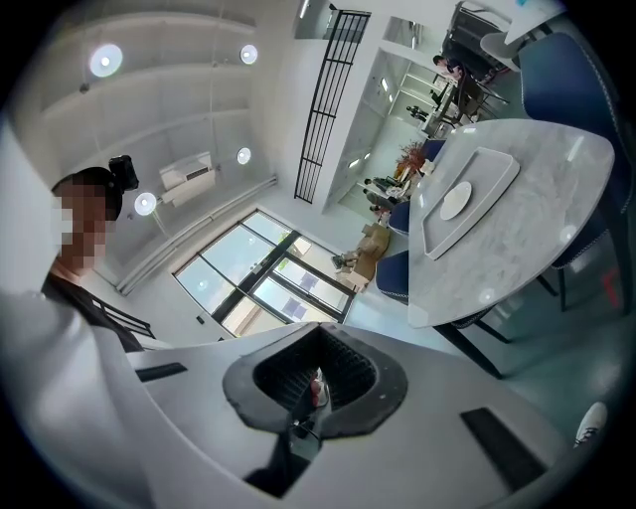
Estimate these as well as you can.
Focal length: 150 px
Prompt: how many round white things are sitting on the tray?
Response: there's just one round white thing on the tray.

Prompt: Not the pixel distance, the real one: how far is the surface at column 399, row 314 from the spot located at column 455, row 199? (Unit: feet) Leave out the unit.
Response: 10.6

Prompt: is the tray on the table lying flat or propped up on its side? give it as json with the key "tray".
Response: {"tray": "lying flat"}

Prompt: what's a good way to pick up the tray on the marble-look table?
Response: grip its rim and keep it level

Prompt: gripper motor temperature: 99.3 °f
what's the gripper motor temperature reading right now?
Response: 99.3 °f

